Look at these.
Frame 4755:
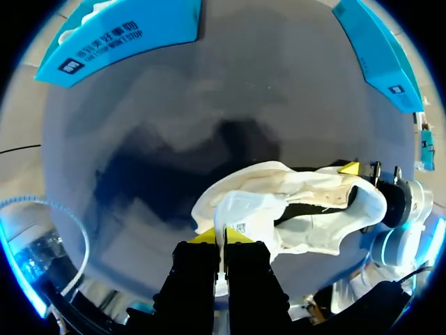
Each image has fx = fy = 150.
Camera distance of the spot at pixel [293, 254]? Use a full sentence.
The spot at pixel [293, 254] is at a depth of 25 centimetres.
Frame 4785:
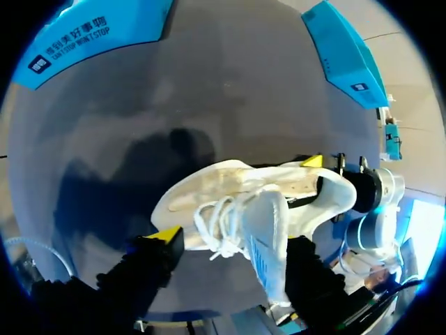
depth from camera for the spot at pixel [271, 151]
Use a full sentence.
The spot at pixel [271, 151] appears at a camera distance of 24 centimetres.
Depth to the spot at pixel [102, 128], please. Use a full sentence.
The image puts the spot at pixel [102, 128] at a depth of 16 centimetres.
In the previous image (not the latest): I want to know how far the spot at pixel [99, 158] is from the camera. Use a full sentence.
The z-distance from the camera to the spot at pixel [99, 158] is 21 centimetres.
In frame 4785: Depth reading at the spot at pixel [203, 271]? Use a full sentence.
The scene depth at the spot at pixel [203, 271] is 23 centimetres.
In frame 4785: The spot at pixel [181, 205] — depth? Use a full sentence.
The spot at pixel [181, 205] appears at a camera distance of 16 centimetres.
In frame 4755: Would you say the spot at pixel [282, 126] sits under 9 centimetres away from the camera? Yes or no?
No.
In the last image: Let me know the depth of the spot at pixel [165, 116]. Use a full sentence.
From where the picture was taken, the spot at pixel [165, 116] is about 18 centimetres away.
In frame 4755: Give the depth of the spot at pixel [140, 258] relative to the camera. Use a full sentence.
Relative to the camera, the spot at pixel [140, 258] sits at a depth of 25 centimetres.
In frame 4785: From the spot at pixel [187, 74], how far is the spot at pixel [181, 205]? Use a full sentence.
From the spot at pixel [187, 74] to the spot at pixel [181, 205] it is 18 centimetres.
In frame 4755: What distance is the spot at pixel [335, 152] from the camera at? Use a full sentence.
From the lens, the spot at pixel [335, 152] is about 21 centimetres away.
